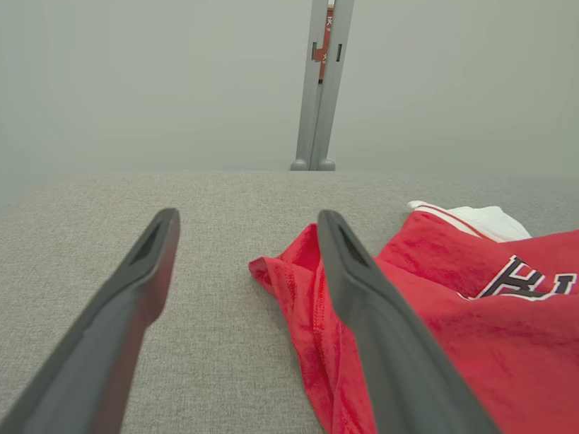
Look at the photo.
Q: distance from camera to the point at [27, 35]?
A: 58.4 centimetres
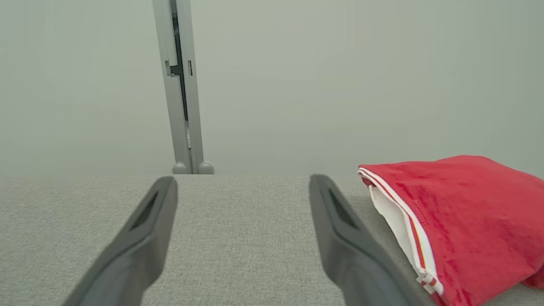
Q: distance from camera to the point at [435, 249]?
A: 30.2 centimetres
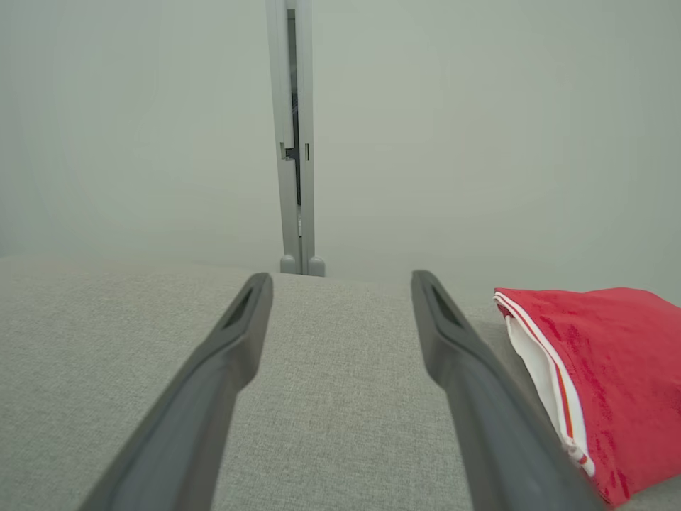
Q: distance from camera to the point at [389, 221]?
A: 77.0 centimetres
